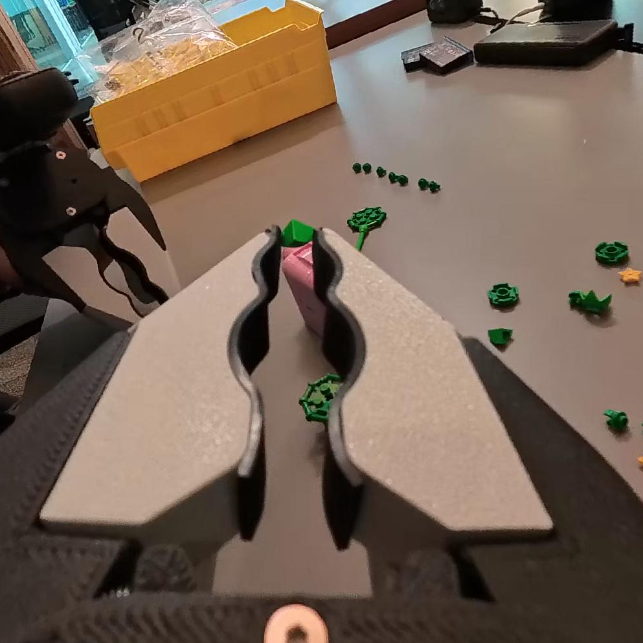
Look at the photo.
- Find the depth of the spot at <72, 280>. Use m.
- 0.315 meters
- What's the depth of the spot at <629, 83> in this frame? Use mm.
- 433 millimeters
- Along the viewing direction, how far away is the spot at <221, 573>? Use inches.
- 8.9 inches
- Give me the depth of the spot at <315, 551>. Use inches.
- 8.7 inches
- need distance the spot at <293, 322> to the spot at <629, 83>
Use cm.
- 35.3 centimeters
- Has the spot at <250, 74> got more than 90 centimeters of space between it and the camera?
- no
